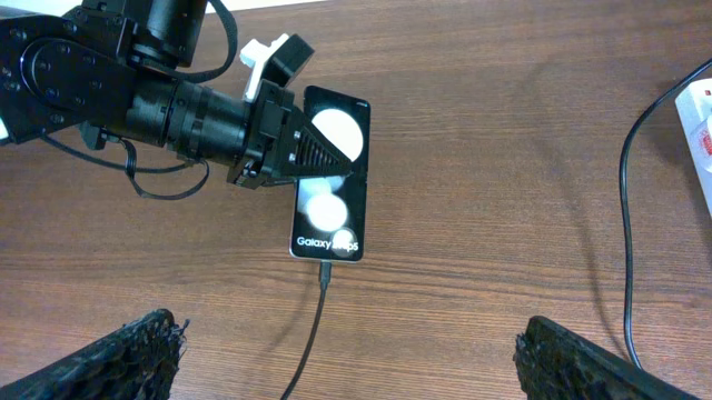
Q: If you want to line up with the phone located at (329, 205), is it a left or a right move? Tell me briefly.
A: Relative to the end effector, the phone located at (329, 205) falls on the left.
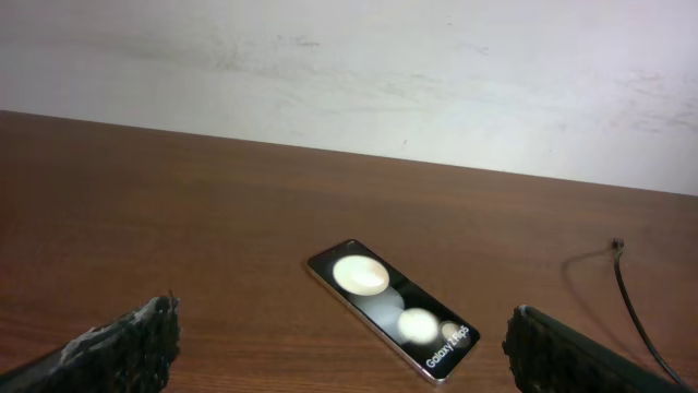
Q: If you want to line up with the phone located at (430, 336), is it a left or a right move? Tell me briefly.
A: Relative to the end effector, the phone located at (430, 336) falls on the right.
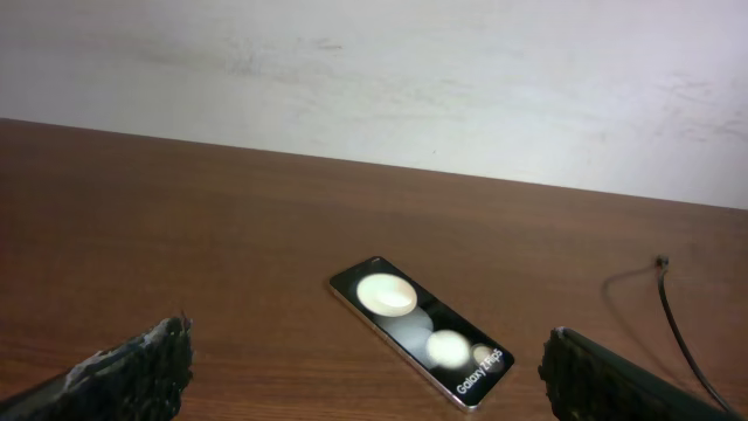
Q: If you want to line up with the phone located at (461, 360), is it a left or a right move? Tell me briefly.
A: Relative to the end effector, the phone located at (461, 360) falls on the right.
